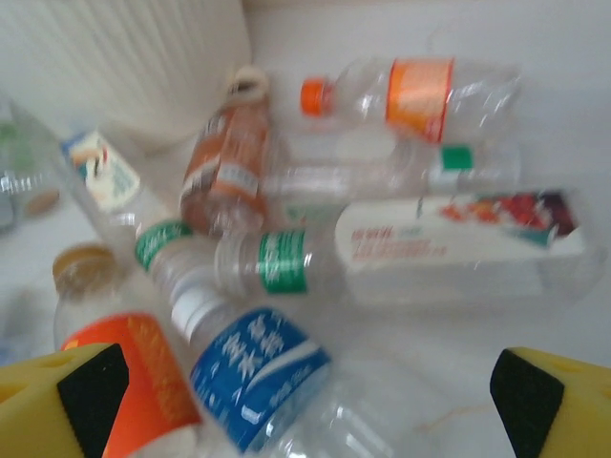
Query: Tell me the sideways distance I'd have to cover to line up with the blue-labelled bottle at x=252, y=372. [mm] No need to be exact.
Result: 26 mm to the left.
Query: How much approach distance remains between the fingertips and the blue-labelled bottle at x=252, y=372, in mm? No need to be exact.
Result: About 59 mm.
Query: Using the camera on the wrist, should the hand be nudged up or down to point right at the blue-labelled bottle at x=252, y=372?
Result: Down.
